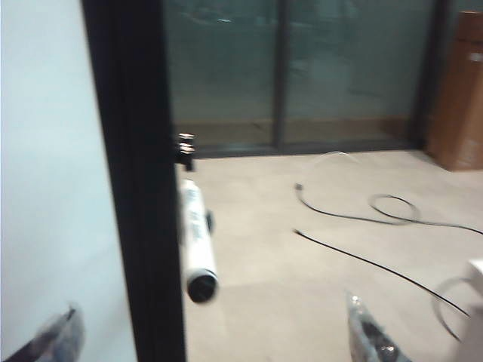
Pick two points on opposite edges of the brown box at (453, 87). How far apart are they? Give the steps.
True size ≈ 82.0 cm
Endpoints: (453, 37), (453, 170)
Apparent size = 170 - 37 = 133 px
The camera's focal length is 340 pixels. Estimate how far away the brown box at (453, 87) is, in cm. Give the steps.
Distance from the camera = focal length · true size / apparent size = 340 · 82.0 / 133 = 209.6 cm
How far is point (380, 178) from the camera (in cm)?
220.2
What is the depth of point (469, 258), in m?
1.513
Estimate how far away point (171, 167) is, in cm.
18.3
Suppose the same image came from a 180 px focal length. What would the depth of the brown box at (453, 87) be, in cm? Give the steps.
Distance from the camera = focal length · true size / apparent size = 180 · 82.0 / 133 = 111.0 cm
